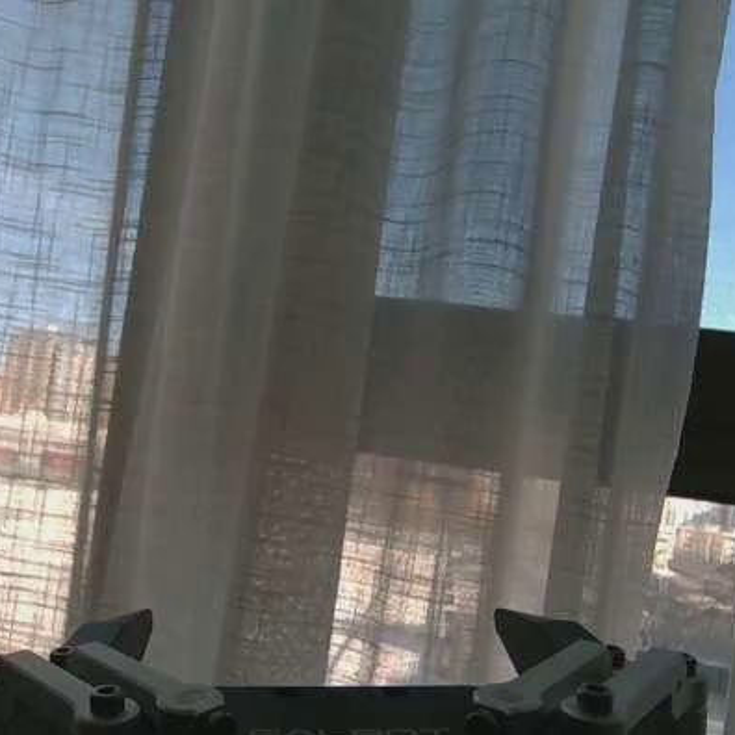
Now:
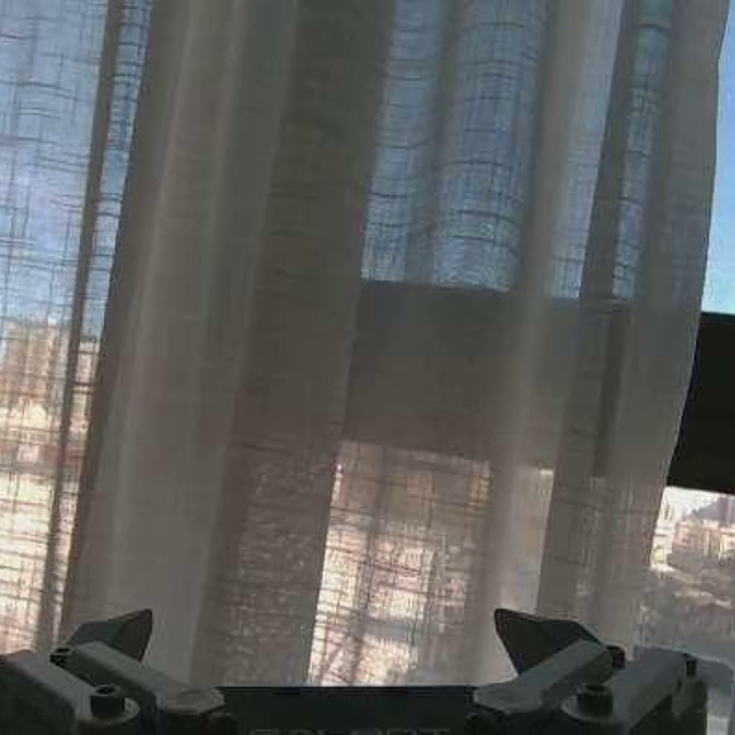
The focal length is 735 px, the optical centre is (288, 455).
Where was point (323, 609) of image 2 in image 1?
[340, 616]
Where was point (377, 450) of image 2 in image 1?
[392, 463]
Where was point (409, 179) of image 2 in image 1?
[421, 206]
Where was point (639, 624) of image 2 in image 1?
[642, 629]
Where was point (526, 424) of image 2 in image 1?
[532, 438]
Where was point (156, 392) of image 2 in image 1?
[180, 409]
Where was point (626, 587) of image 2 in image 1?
[628, 593]
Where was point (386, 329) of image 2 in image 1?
[399, 349]
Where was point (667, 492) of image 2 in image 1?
[668, 501]
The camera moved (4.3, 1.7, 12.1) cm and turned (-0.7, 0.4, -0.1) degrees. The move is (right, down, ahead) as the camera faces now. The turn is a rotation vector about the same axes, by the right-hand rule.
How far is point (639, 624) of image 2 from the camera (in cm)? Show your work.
In image 1: (642, 629)
Lens distortion: small
Without the rotation = (642, 629) rotated by (0.7, -0.4, 0.1) degrees = (634, 620)
Parallax in x = 634 - 639 = -5 px, too small to triangulate
Estimated depth ≈ 212.1 cm
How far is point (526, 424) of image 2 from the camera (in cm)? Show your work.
In image 1: (532, 438)
Lens distortion: small
Without the rotation = (532, 438) rotated by (0.7, -0.4, 0.1) degrees = (526, 429)
Parallax in y = 429 - 424 = 5 px, too small to triangulate
Estimated depth ≈ 222.8 cm
